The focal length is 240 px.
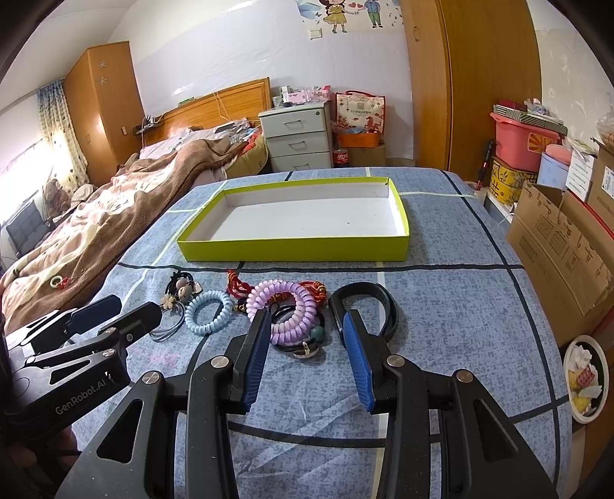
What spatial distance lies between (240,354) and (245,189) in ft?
1.103

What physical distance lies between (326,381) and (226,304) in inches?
4.63

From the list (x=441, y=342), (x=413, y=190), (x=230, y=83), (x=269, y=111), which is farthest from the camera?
(x=230, y=83)

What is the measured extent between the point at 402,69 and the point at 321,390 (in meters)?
1.908

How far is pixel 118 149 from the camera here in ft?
5.032

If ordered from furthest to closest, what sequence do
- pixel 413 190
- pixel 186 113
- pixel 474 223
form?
pixel 186 113
pixel 413 190
pixel 474 223

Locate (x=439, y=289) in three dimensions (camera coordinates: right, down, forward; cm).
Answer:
(12.7, 3.0, 19.6)

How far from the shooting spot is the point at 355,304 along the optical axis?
0.205m

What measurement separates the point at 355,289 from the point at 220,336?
0.129 metres

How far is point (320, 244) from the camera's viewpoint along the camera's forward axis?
0.235 m

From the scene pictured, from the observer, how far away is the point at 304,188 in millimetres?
356

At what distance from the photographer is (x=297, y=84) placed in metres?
1.433

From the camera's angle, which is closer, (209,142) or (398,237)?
(398,237)

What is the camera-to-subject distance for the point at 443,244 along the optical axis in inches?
9.51

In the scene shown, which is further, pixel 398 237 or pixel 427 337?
pixel 398 237

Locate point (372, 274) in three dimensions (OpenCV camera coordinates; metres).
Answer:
(0.066, 0.016, 0.228)

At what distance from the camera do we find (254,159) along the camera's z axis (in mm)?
1265

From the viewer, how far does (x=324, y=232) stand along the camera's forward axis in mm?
290

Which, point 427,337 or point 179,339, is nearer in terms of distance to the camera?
point 427,337

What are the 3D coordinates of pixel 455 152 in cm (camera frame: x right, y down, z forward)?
(68.2, -47.9, 83.9)

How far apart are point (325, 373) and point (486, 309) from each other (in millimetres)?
156

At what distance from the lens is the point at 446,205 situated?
0.302 metres

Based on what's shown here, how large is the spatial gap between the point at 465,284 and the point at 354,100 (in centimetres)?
158.6
